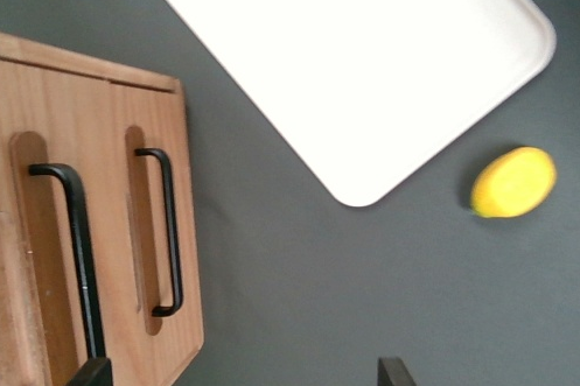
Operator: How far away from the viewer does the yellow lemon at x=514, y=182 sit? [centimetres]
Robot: 44.1 cm
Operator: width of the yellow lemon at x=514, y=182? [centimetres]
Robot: 6.1 cm
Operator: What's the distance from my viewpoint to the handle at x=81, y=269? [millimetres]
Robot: 301 mm
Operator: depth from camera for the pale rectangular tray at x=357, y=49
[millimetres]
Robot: 488 mm
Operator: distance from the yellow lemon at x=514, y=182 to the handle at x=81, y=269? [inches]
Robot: 15.7 in
